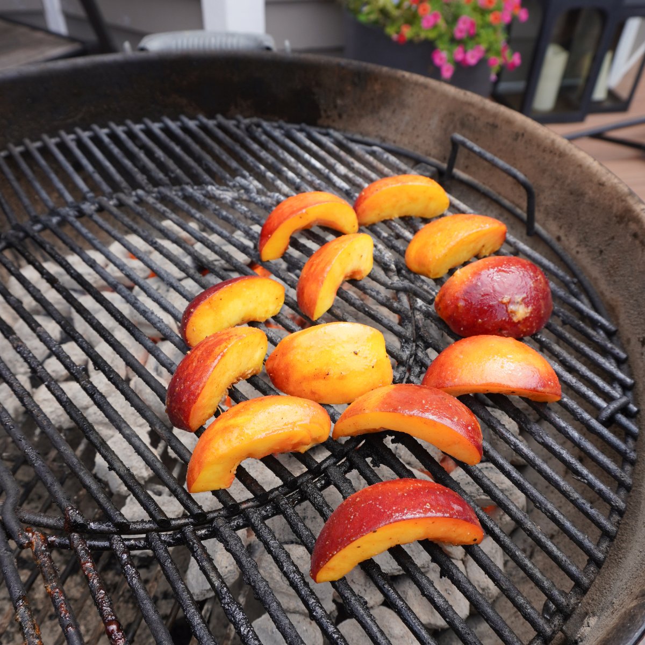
Of the white candle in lantern at (550, 77) and the black planter pot, the bigger one in real life is the black planter pot.
The white candle in lantern at (550, 77) appears at a camera distance of 2.04 metres.
